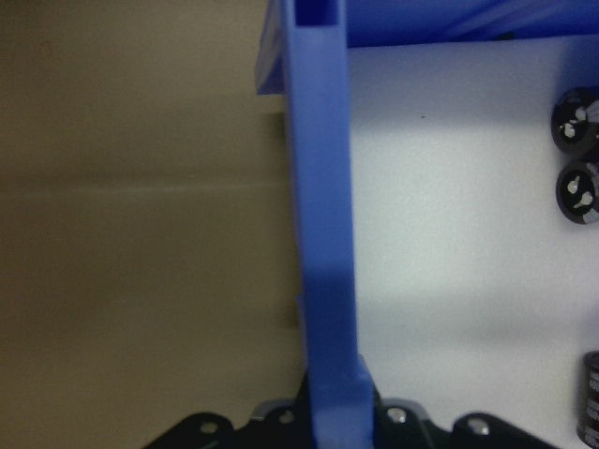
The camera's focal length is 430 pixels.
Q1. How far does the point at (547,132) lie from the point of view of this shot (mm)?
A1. Approx. 226 mm.

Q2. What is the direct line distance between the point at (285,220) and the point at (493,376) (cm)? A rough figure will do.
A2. Approx. 15 cm.

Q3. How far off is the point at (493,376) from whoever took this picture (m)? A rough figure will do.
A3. Approx. 0.24 m.

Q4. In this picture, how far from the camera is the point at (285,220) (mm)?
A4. Approx. 247 mm.

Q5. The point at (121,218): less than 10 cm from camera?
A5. Nope.

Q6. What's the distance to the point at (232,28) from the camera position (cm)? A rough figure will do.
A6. Approx. 23 cm.

